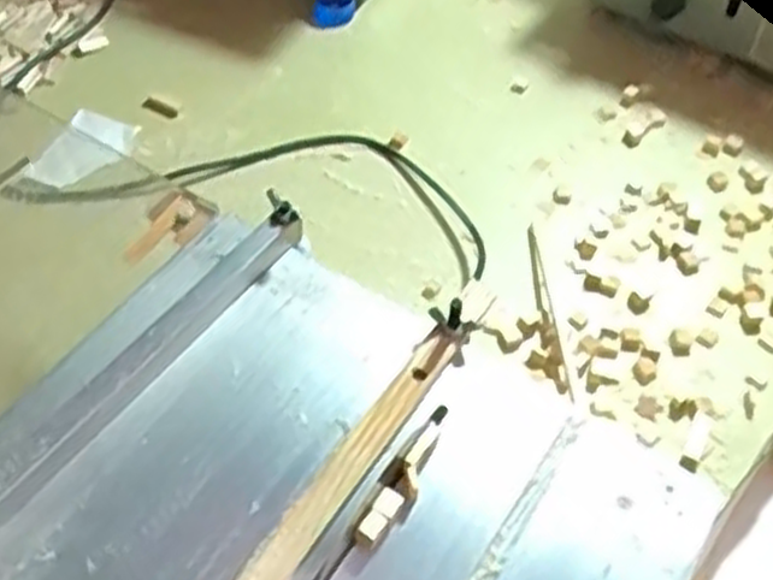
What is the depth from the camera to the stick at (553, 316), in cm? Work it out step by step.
Edges: (528, 236), (577, 401)
Actual size across the view ~ 10.1 cm
Size in pixels = sqrt((577 - 528)**2 + (401 - 236)**2) = 172 px
Focal length ~ 940 px
Depth = focal length * actual size / size in pixels = 940 * 10.1 / 172 = 55.2 cm
